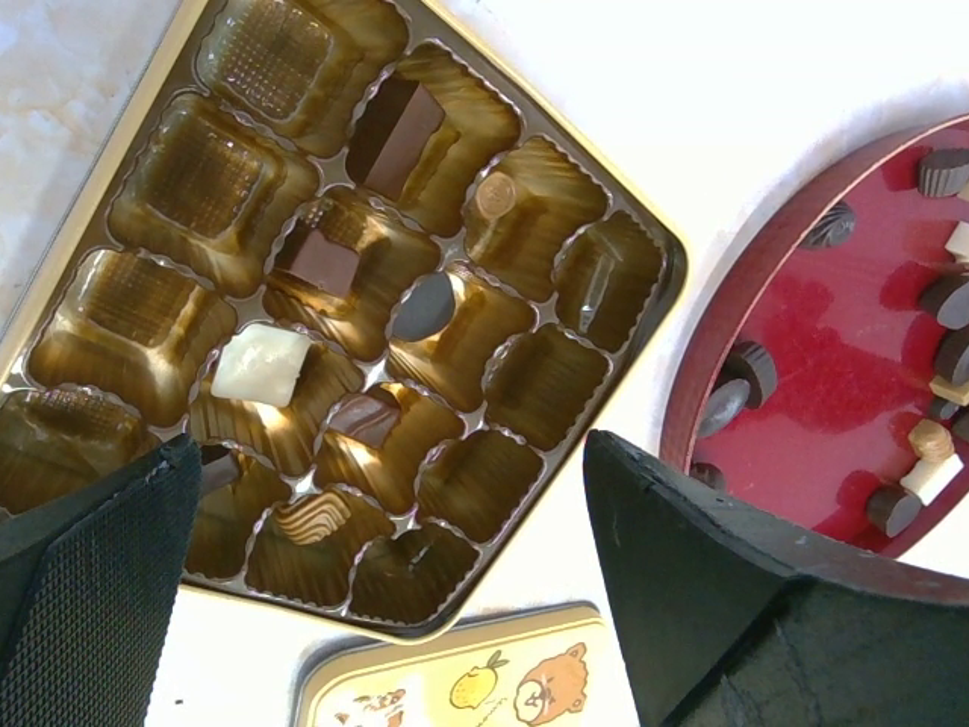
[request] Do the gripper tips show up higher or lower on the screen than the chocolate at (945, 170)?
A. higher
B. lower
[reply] B. lower
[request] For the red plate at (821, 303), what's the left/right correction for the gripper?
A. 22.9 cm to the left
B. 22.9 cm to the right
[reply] B. 22.9 cm to the right
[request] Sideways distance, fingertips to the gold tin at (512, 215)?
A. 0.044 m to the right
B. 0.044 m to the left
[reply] A. 0.044 m to the right
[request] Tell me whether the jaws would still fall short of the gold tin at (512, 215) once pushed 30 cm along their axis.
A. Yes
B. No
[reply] B. No
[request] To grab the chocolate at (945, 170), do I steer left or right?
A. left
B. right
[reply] B. right
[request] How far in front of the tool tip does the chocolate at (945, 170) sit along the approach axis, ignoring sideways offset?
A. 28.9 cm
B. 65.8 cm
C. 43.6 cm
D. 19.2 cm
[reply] D. 19.2 cm
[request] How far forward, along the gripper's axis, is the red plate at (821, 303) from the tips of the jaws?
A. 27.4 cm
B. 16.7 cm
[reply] B. 16.7 cm
